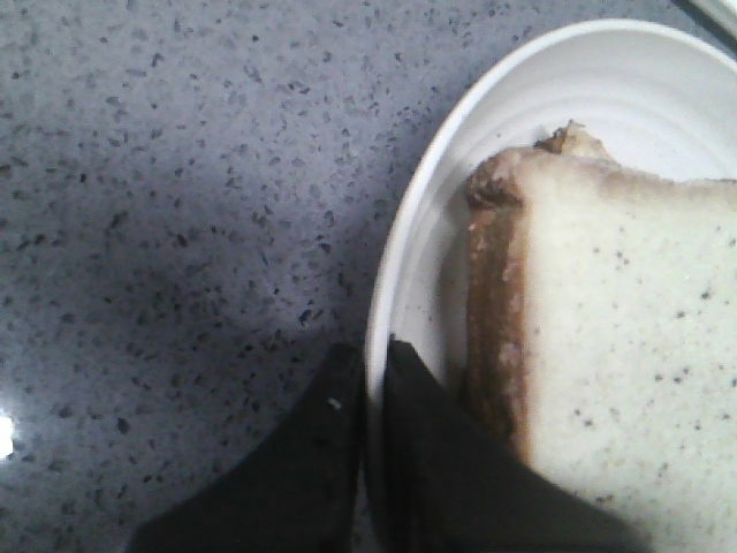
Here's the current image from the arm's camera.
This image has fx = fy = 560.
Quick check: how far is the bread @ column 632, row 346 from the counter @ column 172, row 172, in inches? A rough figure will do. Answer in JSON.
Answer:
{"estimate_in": 4}
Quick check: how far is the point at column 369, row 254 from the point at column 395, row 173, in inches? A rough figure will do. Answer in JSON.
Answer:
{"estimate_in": 1}
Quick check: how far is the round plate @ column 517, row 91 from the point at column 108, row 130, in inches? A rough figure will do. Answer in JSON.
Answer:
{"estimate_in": 4}
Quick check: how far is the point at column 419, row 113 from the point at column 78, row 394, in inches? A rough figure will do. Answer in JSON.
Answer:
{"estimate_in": 4}
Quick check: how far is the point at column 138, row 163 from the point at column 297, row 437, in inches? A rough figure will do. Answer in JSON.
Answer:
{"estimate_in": 3}
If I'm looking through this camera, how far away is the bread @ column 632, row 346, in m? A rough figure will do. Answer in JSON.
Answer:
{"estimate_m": 0.12}
